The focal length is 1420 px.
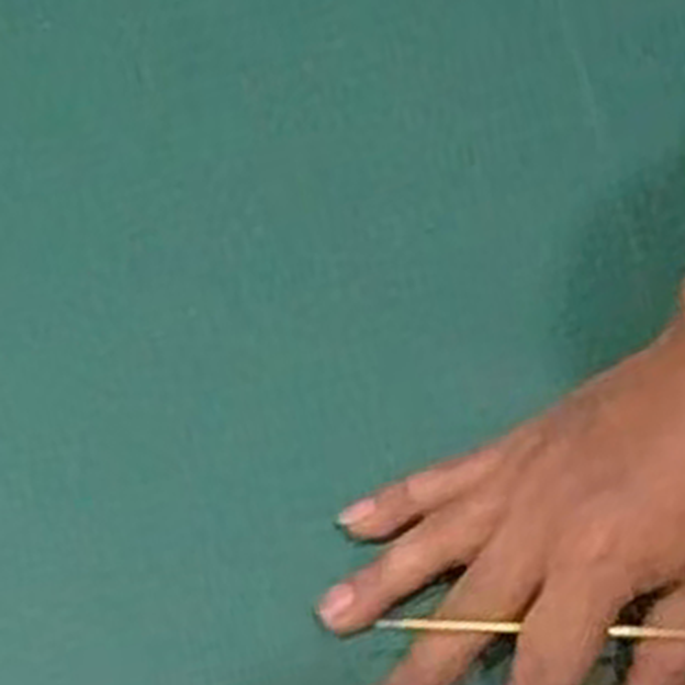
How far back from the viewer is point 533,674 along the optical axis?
446 millimetres

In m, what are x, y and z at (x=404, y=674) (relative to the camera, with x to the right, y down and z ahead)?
(0.021, 0.110, 0.465)

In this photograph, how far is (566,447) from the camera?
46.0cm

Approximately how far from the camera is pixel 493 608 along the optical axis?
0.46 meters

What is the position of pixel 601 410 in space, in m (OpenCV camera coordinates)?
(0.082, 0.022, 0.458)

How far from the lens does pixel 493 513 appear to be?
1.544 ft

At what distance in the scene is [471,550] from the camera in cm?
47.2

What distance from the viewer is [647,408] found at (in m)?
0.44

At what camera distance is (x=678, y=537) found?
1.430 feet

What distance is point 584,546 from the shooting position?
1.438 feet

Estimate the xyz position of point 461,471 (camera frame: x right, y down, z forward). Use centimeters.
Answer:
(4.1, 4.5, 48.9)

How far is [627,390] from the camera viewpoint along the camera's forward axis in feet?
1.50
